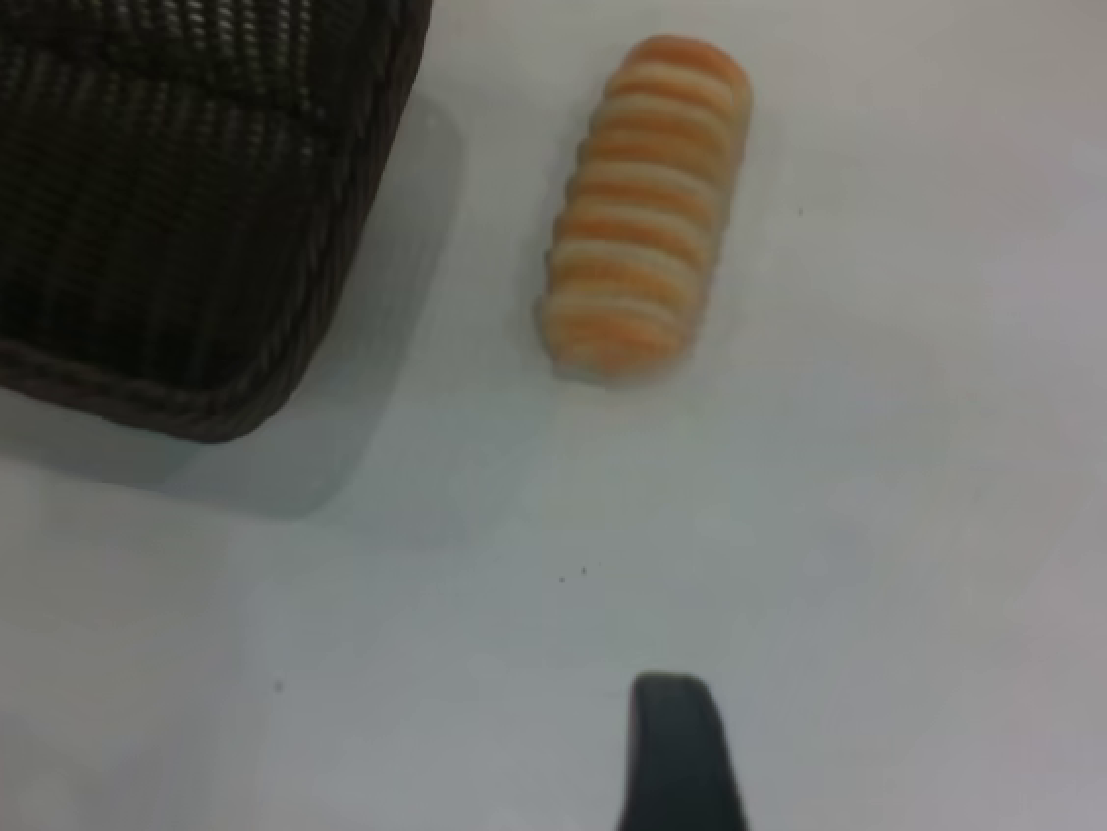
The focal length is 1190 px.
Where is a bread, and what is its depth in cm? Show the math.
Location: (646, 207)
Opposite edges: (603, 378), (687, 40)
Apparent size = √((687 - 603)² + (378 - 40)²) = 348 px
Actual size ≈ 13.9 cm
Depth = focal length × actual size / apparent size = 1190 × 13.9 / 348 = 47.5 cm
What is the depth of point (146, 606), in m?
0.450
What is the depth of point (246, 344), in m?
0.464
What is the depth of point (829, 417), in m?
0.459
